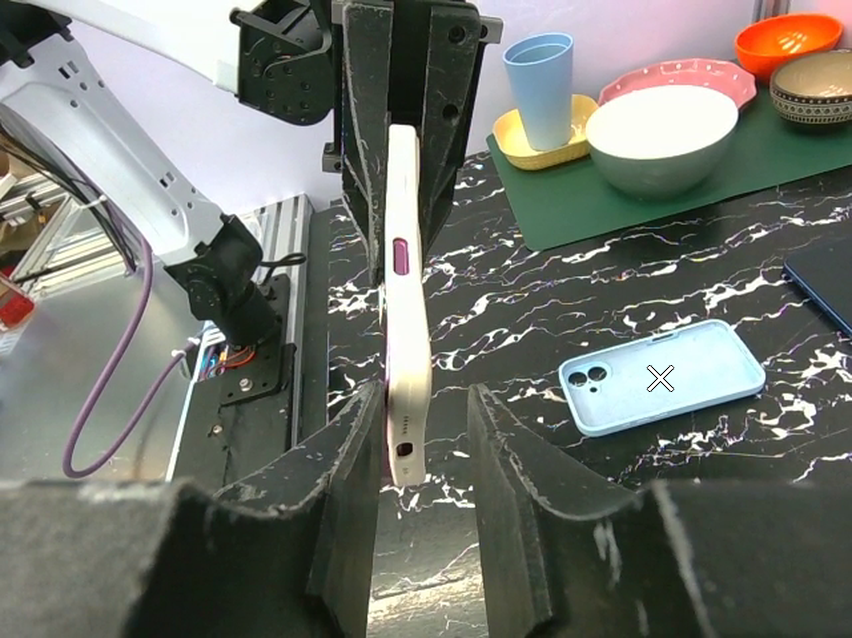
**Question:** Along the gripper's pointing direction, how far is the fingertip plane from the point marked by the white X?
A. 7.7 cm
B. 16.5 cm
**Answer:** B

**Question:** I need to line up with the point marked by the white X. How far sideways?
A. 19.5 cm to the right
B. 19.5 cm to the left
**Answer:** A

